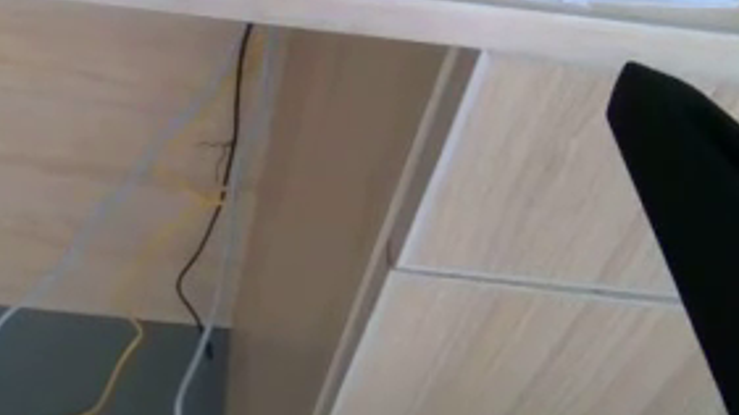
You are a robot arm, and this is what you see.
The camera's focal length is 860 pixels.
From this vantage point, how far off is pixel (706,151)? ~11.9 cm
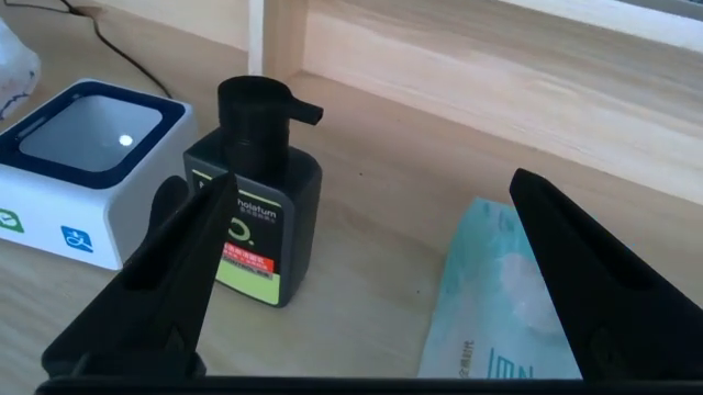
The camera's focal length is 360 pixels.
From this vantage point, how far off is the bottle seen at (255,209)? ~17.9 cm
